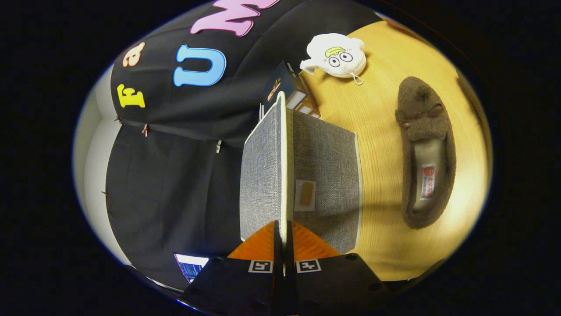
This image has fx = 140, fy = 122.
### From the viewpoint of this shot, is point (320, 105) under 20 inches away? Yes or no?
Yes.

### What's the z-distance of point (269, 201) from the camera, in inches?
6 inches.

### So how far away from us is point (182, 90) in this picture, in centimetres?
55 centimetres.

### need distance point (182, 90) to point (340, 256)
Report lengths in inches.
37 inches.

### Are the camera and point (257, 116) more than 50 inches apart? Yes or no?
No.

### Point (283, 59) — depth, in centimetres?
48 centimetres.

